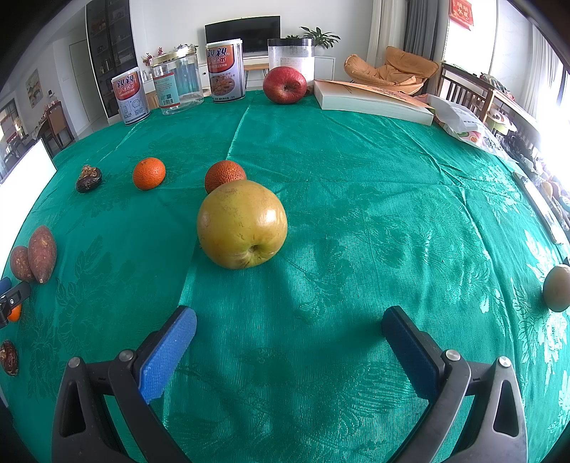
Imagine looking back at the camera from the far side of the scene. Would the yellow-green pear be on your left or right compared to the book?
Right
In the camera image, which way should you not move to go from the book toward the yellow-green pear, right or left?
Right
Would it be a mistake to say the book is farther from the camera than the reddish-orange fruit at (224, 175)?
No
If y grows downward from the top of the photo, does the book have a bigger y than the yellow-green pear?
No
